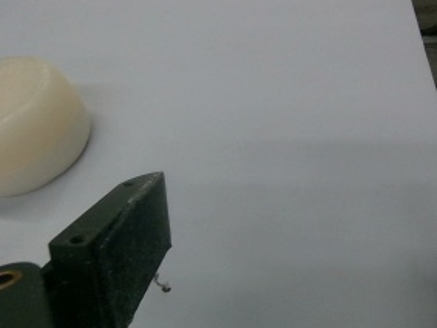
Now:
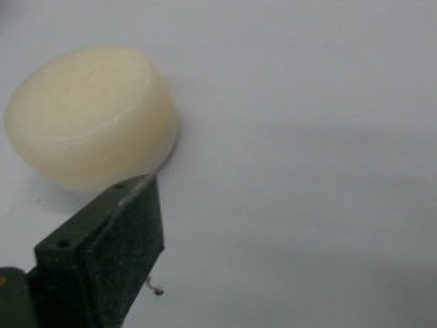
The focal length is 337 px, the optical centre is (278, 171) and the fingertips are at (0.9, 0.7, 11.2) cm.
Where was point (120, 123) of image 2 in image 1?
[13, 124]
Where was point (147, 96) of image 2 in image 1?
[43, 98]
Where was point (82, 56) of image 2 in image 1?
out of view
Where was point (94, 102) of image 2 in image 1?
out of view
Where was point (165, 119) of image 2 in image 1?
[66, 121]
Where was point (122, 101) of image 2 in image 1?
[17, 103]
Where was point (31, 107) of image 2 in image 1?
out of view
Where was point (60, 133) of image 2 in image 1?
out of view
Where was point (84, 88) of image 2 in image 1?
out of view
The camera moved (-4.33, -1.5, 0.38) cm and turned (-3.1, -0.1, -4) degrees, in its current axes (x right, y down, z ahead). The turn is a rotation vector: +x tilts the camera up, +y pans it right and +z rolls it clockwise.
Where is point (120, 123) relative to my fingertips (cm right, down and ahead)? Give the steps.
Same point in image 1: (13, 124)
Lens distortion: small
With the camera's turn undone = (13, 124) rotated by (3.1, 0.1, 4) degrees = (16, 87)
Shift in x = 16 - 120 = -104 px
Pixels from centre = 16 - 278 = -262 px
Depth = (focal length * move right - pixels from centre * move ahead) / shift = (337 * (-4.33) - (-262) * 0.38) / (-104) = (-1459.21 - (-99.56)) / (-104) = -1359.65 / (-104) = 13.1 cm
Right of the camera = (x - centre x) * depth / focal length = (120 - 278) * 13.1 / 337 = -6.1 cm
Down from the camera = (y - centre y) * depth / focal length = (123 - 171) * 13.1 / 337 = -1.9 cm
Offset = (right, down, depth) - fingertips = (-6.1, -1.9, 13.1) - (0.9, 0.7, 11.2) = (-7.0, -2.6, 1.9) cm
Would closing now pinch that exact spot? no
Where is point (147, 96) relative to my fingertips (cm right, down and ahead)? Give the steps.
Same point in image 1: (43, 98)
Lens distortion: small
With the camera's turn undone = (43, 98) rotated by (3.1, 0.1, 4) degrees = (47, 62)
Shift in x = 47 - 147 = -100 px
Pixels from centre = 47 - 278 = -231 px
Depth = (focal length * move right - pixels from centre * move ahead) / shift = (337 * (-4.33) - (-231) * 0.38) / (-100) = (-1459.21 - (-87.78)) / (-100) = -1371.43 / (-100) = 13.7 cm
Right of the camera = (x - centre x) * depth / focal length = (147 - 278) * 13.7 / 337 = -5.3 cm
Down from the camera = (y - centre y) * depth / focal length = (96 - 171) * 13.7 / 337 = -3.0 cm
Offset = (right, down, depth) - fingertips = (-5.3, -3.0, 13.7) - (0.9, 0.7, 11.2) = (-6.2, -3.7, 2.5) cm
Would closing now pinch that exact spot? no
